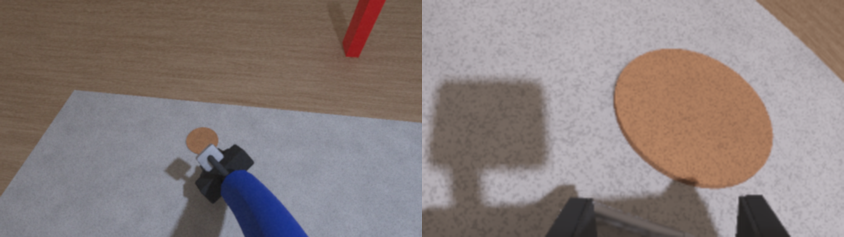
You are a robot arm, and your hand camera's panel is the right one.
Question: Along the tool's up/down axis, how far is the coaster from the gripper's pointing line? Roughly is fine.
Answer: The up/down move of the end effector in its own frame that lines it up with the coaster is 2 cm up.

Question: Tell me how far into the scene the coaster sits, measured from the camera. Roughly is fine.
Answer: The coaster is at a depth of 18 cm.

